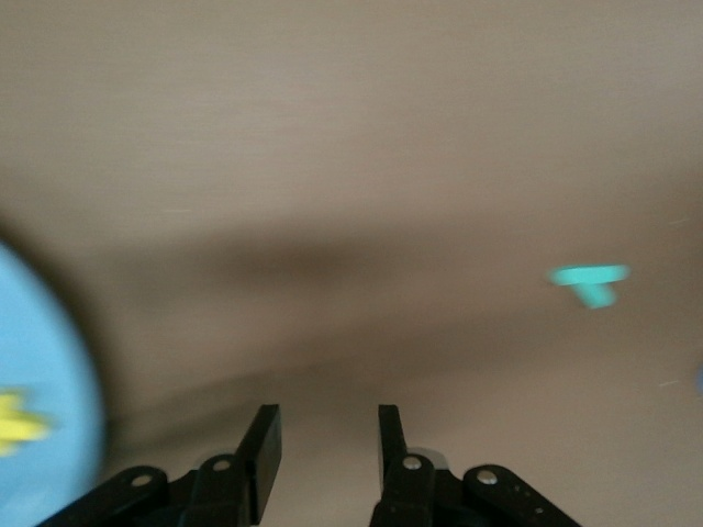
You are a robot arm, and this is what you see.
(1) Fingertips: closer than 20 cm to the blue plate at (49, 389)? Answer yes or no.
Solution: Yes.
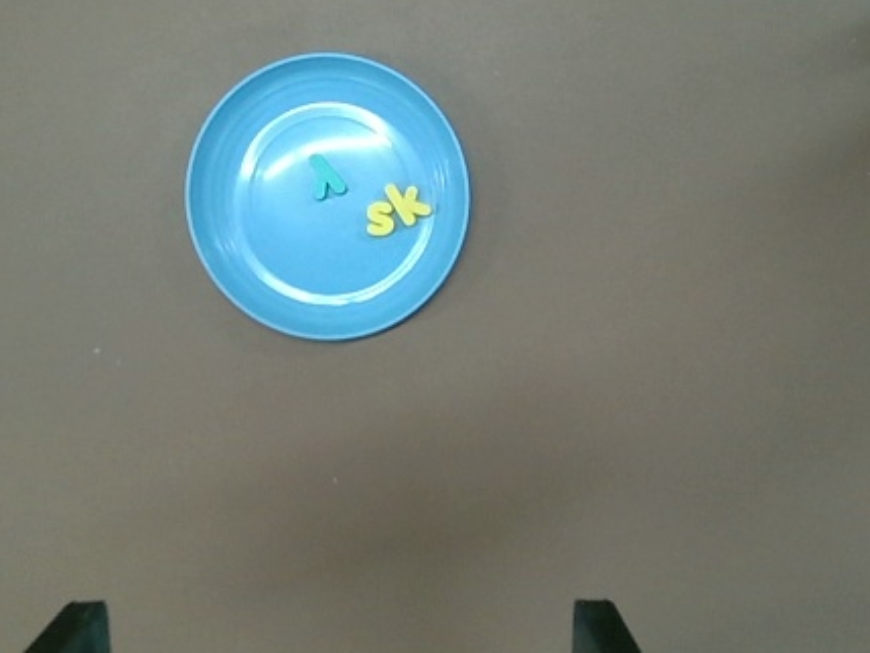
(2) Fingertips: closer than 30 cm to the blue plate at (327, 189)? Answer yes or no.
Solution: No.
